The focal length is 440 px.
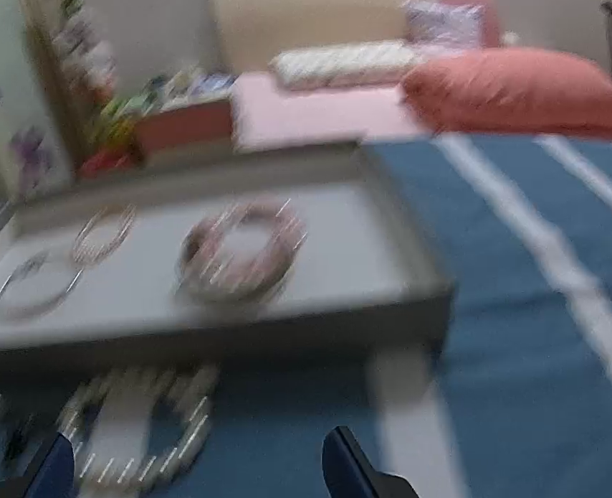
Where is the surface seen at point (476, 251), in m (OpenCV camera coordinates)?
(0.110, -0.002, 0.269)

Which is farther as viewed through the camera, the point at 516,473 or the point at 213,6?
the point at 213,6

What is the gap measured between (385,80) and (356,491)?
1839 mm

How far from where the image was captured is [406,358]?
20.2cm

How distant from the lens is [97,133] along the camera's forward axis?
1950mm

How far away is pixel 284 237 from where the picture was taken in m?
0.27

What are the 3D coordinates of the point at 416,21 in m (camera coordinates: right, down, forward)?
(0.592, -1.112, 1.932)

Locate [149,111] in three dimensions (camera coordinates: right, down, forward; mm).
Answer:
(-667, -638, 1844)

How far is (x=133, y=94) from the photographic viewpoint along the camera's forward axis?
6.652 ft

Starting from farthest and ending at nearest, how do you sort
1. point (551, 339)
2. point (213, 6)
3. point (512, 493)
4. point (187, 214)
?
point (213, 6) > point (187, 214) > point (551, 339) > point (512, 493)

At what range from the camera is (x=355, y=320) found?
0.606 ft

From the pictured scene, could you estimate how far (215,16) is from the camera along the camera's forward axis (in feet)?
6.39

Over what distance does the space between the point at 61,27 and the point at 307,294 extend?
2143 millimetres

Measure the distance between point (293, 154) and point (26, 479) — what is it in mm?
314

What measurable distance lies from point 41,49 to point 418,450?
2334 millimetres

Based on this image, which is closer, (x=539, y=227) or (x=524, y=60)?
(x=539, y=227)

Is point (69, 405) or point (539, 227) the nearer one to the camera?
point (69, 405)

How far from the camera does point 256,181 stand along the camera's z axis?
0.35 m

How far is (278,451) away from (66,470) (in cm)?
9.4

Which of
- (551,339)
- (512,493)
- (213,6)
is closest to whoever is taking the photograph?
(512,493)

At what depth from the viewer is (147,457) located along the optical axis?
16.2 centimetres

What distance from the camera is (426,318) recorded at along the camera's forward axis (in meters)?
0.19

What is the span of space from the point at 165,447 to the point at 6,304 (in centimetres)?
18.9
